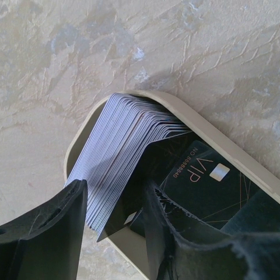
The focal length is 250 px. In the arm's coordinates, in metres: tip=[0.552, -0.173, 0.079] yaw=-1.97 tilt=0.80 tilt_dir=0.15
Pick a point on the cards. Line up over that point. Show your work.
Cards: pixel (121, 146)
Going straight down, the gripper lands at: (114, 184)
Offset right in the picture: about 0.009 m
Offset up in the picture: about 0.025 m
Picture right, in the arm's axes = (cos(yaw), sin(yaw)) = (cos(-1.97), sin(-1.97)) = (-0.389, -0.921)
Picture up, in the arm's axes = (-sin(yaw), cos(yaw)) = (0.921, -0.389)
Move = offset right * picture right + offset up * picture up = 0.009 * (-0.389, -0.921) + 0.025 * (0.921, -0.389) = (0.020, -0.018) m
Goal = tip + move = (0.552, -0.173) + (0.020, -0.018) = (0.572, -0.191) m
Length of the move = sqrt(0.020^2 + (-0.018)^2) = 0.027 m
Lined up already (within 0.02 m)? 0.027 >= 0.02, so no
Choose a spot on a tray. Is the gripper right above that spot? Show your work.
Tray: pixel (226, 146)
Going straight down, the gripper lands at: (114, 184)
Offset right in the picture: about 0.059 m
Offset up in the picture: about 0.026 m
Picture right, in the arm's axes = (cos(yaw), sin(yaw)) = (cos(-1.97), sin(-1.97)) = (-0.389, -0.921)
Picture up, in the arm's axes = (-sin(yaw), cos(yaw)) = (0.921, -0.389)
Move = offset right * picture right + offset up * picture up = 0.059 * (-0.389, -0.921) + 0.026 * (0.921, -0.389) = (0.001, -0.064) m
Goal = tip + move = (0.552, -0.173) + (0.001, -0.064) = (0.553, -0.237) m
Length of the move = sqrt(0.001^2 + (-0.064)^2) = 0.064 m
Lined up (within 0.02 m)? 0.064 >= 0.02, so no
